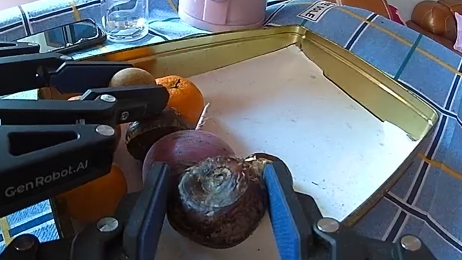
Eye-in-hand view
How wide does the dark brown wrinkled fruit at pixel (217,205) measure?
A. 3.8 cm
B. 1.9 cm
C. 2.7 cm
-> A
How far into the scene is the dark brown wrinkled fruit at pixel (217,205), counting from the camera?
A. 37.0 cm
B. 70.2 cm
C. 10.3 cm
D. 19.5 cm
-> C
